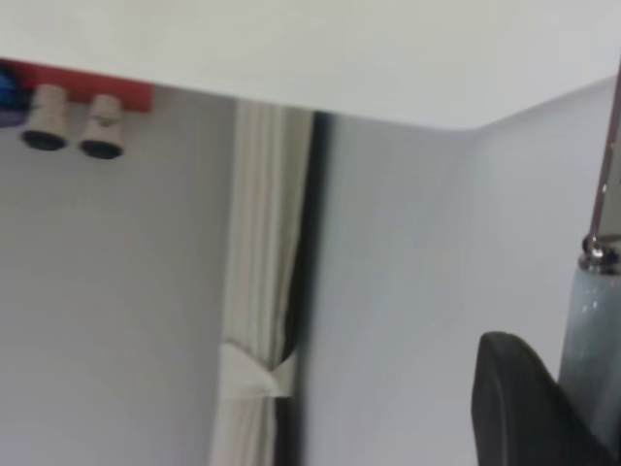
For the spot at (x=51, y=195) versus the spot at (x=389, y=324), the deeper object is the spot at (x=51, y=195).
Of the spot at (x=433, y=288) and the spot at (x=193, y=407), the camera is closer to the spot at (x=433, y=288).
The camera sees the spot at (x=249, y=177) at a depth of 110 centimeters.
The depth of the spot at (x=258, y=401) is 110 centimeters.
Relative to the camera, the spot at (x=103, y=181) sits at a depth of 123 centimeters.
